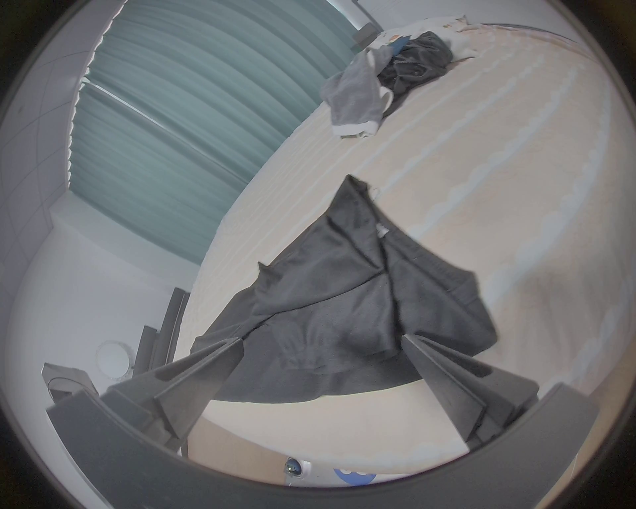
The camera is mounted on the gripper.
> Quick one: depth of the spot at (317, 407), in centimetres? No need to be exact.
12 cm
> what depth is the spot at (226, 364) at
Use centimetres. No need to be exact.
7 cm
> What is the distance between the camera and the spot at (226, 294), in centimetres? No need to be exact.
43 cm
